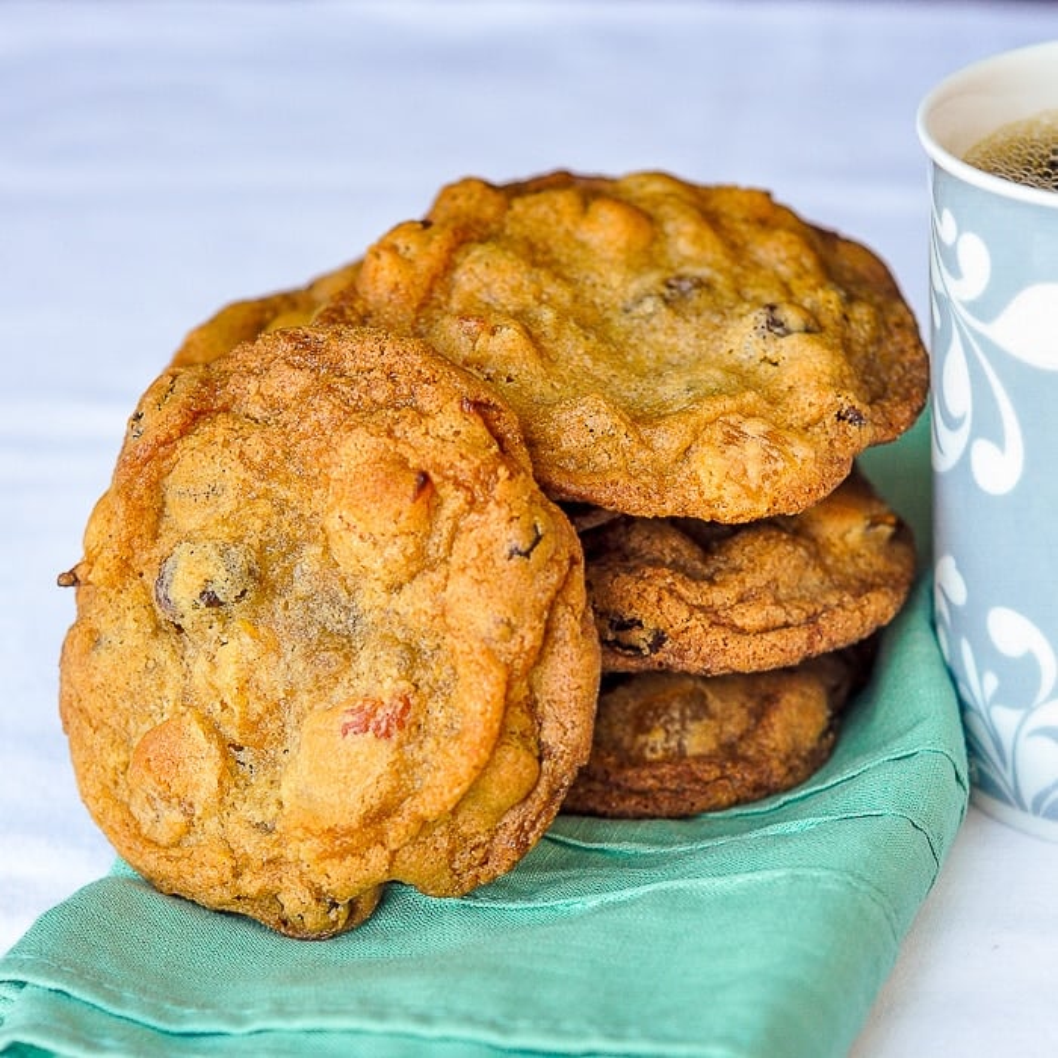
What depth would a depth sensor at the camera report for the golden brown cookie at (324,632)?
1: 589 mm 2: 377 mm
2: 377 mm
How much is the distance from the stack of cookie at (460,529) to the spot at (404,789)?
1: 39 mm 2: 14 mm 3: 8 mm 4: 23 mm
1: 39 mm
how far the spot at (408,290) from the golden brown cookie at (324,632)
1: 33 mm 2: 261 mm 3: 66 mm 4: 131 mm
3: 66 mm
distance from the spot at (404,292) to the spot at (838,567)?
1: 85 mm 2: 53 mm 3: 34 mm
1: 85 mm
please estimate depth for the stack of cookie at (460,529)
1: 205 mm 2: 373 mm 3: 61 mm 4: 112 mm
2: 373 mm
